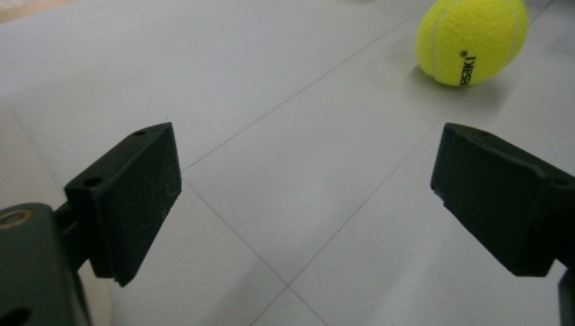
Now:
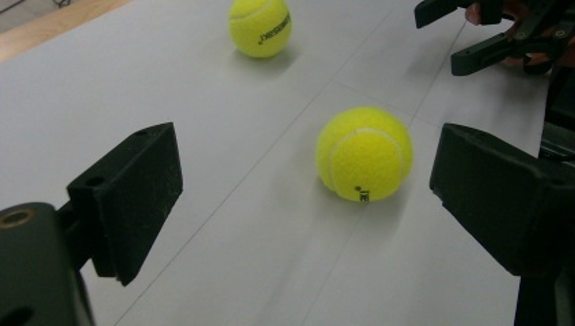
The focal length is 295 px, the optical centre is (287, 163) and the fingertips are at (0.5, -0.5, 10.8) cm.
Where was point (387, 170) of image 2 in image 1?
[499, 31]
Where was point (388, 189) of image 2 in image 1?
[496, 58]
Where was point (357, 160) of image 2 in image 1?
[468, 20]
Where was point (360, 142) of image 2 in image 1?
[474, 2]
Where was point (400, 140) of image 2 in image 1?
[517, 5]
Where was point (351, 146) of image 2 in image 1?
[464, 6]
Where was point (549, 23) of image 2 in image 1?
out of view
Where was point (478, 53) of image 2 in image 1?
out of view
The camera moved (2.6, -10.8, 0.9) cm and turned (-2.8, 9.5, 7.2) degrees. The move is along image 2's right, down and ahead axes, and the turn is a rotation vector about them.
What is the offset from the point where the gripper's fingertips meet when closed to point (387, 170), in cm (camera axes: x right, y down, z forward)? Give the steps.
Same point in image 1: (499, 31)
Lens distortion: small
Without the rotation = (499, 31) rotated by (2.8, -9.5, -7.2) degrees = (419, 5)
Shift in y = 5 - 170 = -165 px
Pixels from centre = 5 - 163 = -158 px
Depth = (focal length * move down - pixels from centre * move ahead) / shift = (295 * (-10.8) - (-158) * 0.9) / (-165) = (-3186 - (-142.2)) / (-165) = -3043.8 / (-165) = 18.4 cm
Right of the camera = (x - centre x) * depth / focal length = (387 - 287) * 18.4 / 295 = 6.2 cm
Down from the camera = (y - centre y) * depth / focal length = (170 - 163) * 18.4 / 295 = 0.4 cm
Offset = (right, down, depth) - fingertips = (6.2, 0.4, 18.4) - (0.5, -0.5, 10.8) = (5.7, 0.9, 7.6) cm
Between the fingers? no
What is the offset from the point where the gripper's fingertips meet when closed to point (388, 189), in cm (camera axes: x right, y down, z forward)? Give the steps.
Same point in image 1: (496, 58)
Lens distortion: small
Without the rotation = (496, 58) rotated by (2.8, -9.5, -7.2) degrees = (419, 31)
Shift in y = 31 - 189 = -158 px
Pixels from centre = 31 - 163 = -132 px
Depth = (focal length * move down - pixels from centre * move ahead) / shift = (295 * (-10.8) - (-132) * 0.9) / (-158) = (-3186 - (-118.8)) / (-158) = -3067.2 / (-158) = 19.4 cm
Right of the camera = (x - centre x) * depth / focal length = (388 - 287) * 19.4 / 295 = 6.6 cm
Down from the camera = (y - centre y) * depth / focal length = (189 - 163) * 19.4 / 295 = 1.7 cm
Offset = (right, down, depth) - fingertips = (6.6, 1.7, 19.4) - (0.5, -0.5, 10.8) = (6.1, 2.2, 8.6) cm
Between the fingers? no
